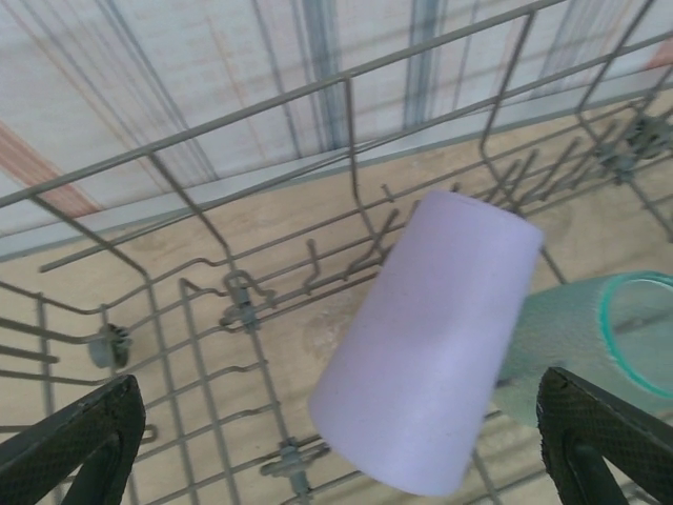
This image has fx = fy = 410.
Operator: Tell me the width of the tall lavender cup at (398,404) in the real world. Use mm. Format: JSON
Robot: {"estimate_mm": 70}
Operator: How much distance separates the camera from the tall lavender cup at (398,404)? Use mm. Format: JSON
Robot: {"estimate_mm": 175}
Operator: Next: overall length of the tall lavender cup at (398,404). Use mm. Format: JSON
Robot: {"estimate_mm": 126}
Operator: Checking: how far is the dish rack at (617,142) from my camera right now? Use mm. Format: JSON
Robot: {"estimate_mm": 321}
